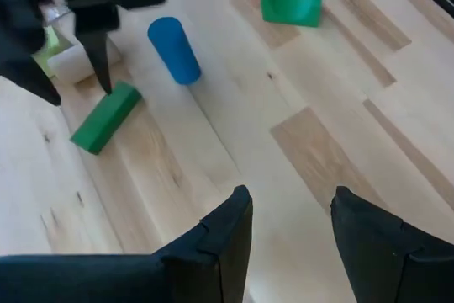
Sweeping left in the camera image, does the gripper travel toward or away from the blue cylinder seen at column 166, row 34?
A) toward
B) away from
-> A) toward
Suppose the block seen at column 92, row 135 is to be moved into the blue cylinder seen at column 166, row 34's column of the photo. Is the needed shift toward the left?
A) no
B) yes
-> A) no
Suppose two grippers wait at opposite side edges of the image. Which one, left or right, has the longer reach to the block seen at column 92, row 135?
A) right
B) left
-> A) right
